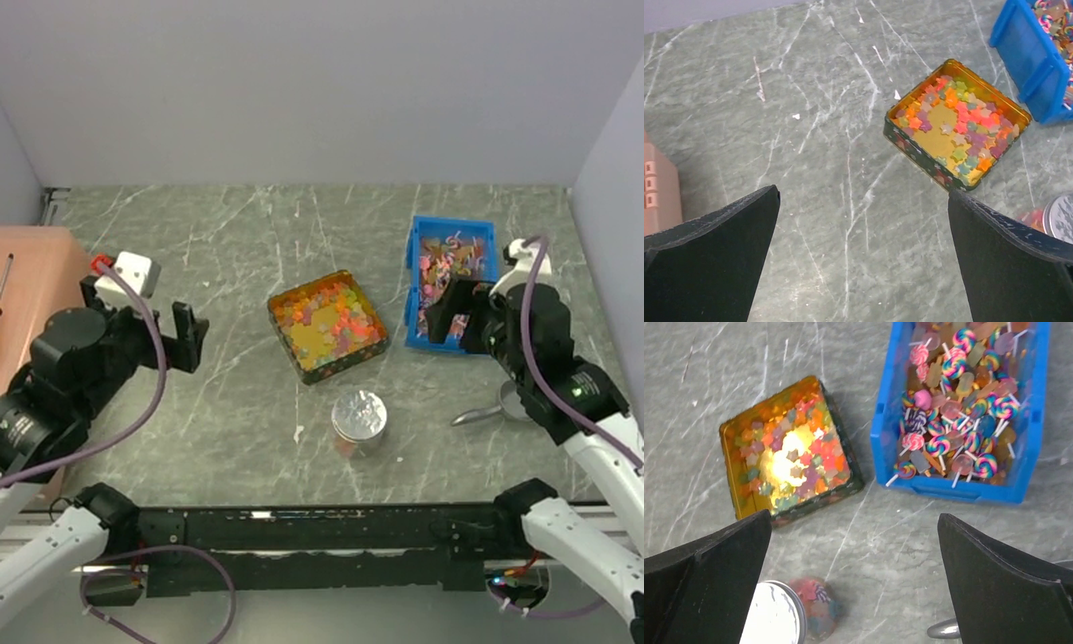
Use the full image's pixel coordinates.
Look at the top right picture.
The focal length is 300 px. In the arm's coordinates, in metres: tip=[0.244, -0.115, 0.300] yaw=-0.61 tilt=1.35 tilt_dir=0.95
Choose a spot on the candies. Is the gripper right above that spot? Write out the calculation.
Candies: pixel (957, 127)
Going straight down, the gripper lands at: (856, 264)
Offset right in the picture ≈ 0.159 m
Offset up in the picture ≈ 0.219 m
Picture right, in the arm's axes = (cos(yaw), sin(yaw)) = (cos(-0.61), sin(-0.61)) = (0.820, -0.573)
Picture up, in the arm's axes = (-sin(yaw), cos(yaw)) = (0.573, 0.820)
Move = offset right × picture right + offset up × picture up = 0.159 × (0.820, -0.573) + 0.219 × (0.573, 0.820) = (0.256, 0.088) m
Goal = tip + move = (0.244, -0.115) + (0.256, 0.088) = (0.500, -0.027) m
Length of the move = √(0.256² + 0.088²) = 0.271 m
Lined up (within 0.02 m)? 0.271 ≥ 0.02, so no
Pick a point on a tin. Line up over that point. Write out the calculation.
Tin: pixel (922, 161)
Going straight down, the gripper lands at: (856, 264)
Offset right in the picture ≈ 0.093 m
Offset up in the picture ≈ 0.148 m
Picture right, in the arm's axes = (cos(yaw), sin(yaw)) = (cos(-0.61), sin(-0.61)) = (0.820, -0.573)
Picture up, in the arm's axes = (-sin(yaw), cos(yaw)) = (0.573, 0.820)
Move = offset right × picture right + offset up × picture up = 0.093 × (0.820, -0.573) + 0.148 × (0.573, 0.820) = (0.161, 0.068) m
Goal = tip + move = (0.244, -0.115) + (0.161, 0.068) = (0.405, -0.047) m
Length of the move = √(0.161² + 0.068²) = 0.175 m
Lined up already (within 0.02 m)? 0.175 ≥ 0.02, so no
